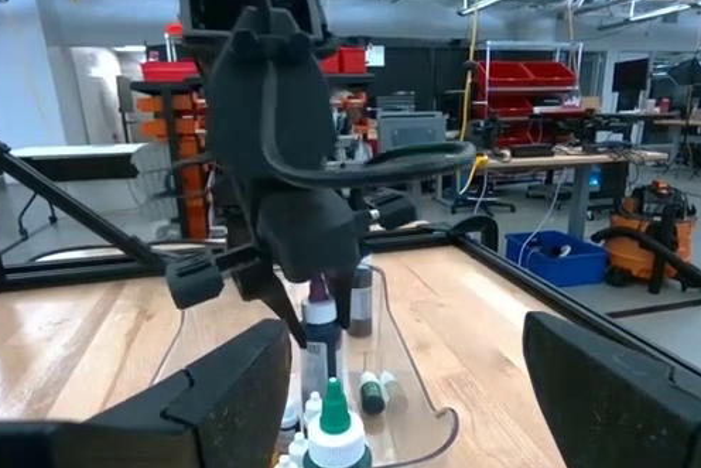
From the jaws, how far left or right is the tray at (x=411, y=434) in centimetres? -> 2.6 to the right
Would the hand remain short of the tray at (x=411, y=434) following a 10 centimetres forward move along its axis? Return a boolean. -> True
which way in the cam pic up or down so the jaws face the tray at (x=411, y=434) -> down
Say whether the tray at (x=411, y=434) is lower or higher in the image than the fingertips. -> Lower
